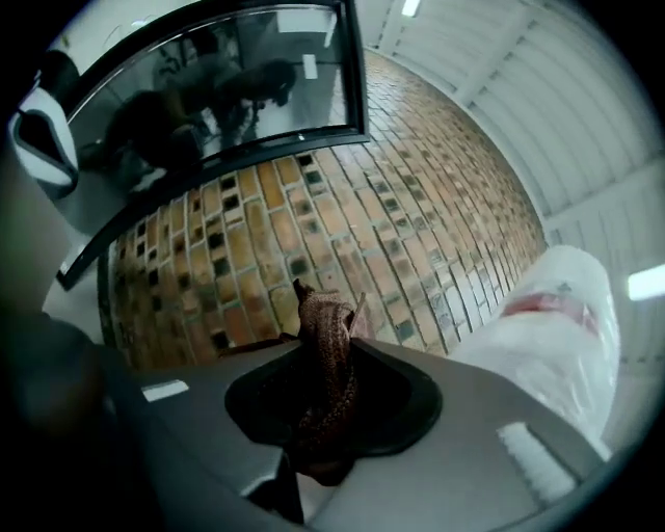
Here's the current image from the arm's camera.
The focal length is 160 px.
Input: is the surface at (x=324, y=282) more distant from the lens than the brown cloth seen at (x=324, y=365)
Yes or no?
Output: Yes.
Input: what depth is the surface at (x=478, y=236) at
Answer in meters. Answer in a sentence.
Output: The range from the camera to the surface at (x=478, y=236) is 0.455 meters.
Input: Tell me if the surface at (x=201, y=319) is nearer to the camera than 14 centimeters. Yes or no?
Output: No.
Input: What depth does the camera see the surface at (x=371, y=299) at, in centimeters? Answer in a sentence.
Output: The distance from the camera to the surface at (x=371, y=299) is 36.0 centimeters.
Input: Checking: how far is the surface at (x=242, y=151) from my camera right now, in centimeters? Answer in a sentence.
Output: Measured from the camera, the surface at (x=242, y=151) is 22.6 centimeters away.
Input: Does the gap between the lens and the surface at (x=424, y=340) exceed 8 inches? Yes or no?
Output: Yes.
